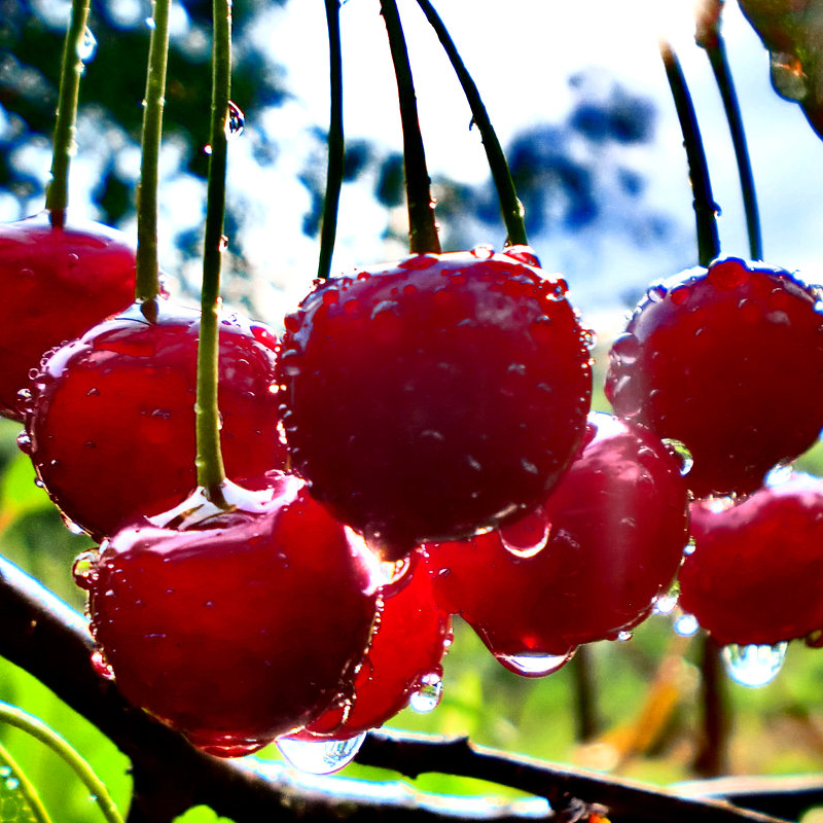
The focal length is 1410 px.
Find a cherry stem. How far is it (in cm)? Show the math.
Location: (692, 159)
Edge pixels: (668, 43), (713, 258)
Size in the image = sqrt((713 - 668)^2 + (258 - 43)^2) = 220 px
Real size: about 1.9 cm
Depth = focal length * real size / size in the image = 1410 * 1.9 / 220 = 12.2 cm
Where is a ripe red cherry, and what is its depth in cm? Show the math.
Location: (435, 395)
Edge pixels: (291, 457), (583, 331)
Size in the image = sqrt((583 - 291)^2 + (457 - 331)^2) = 318 px
Real size: about 2.0 cm
Depth = focal length * real size / size in the image = 1410 * 2.0 / 318 = 8.9 cm
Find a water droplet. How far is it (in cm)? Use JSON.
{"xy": [320, 753], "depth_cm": 11.9}
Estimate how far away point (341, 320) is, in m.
0.091
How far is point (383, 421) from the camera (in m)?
0.089
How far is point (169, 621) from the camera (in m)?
0.091
